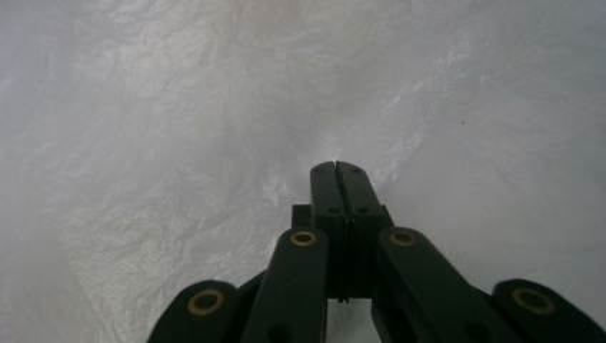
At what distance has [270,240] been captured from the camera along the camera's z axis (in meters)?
0.096

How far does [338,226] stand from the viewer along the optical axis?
8.1 centimetres

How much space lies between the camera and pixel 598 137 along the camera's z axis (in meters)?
0.123

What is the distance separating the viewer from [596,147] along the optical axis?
0.121 meters
